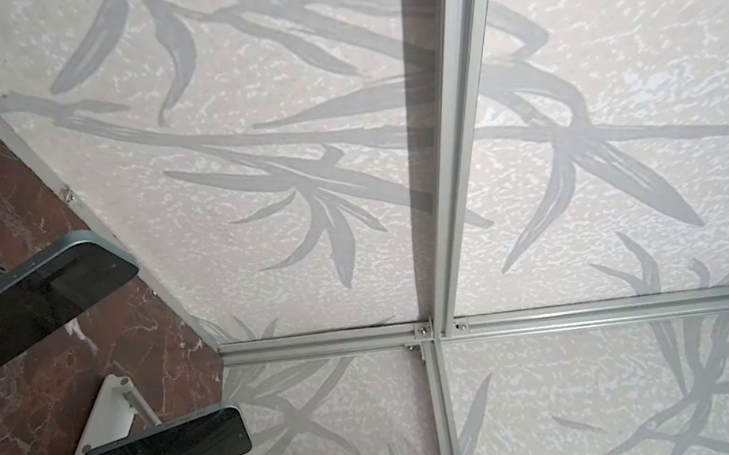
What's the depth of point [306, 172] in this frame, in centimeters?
57.4 cm
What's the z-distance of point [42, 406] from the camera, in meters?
0.415 m
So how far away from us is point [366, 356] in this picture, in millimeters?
939 mm
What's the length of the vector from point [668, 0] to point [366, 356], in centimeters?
65.5 cm
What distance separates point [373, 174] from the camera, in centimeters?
59.2 cm
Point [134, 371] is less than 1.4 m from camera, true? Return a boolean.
true
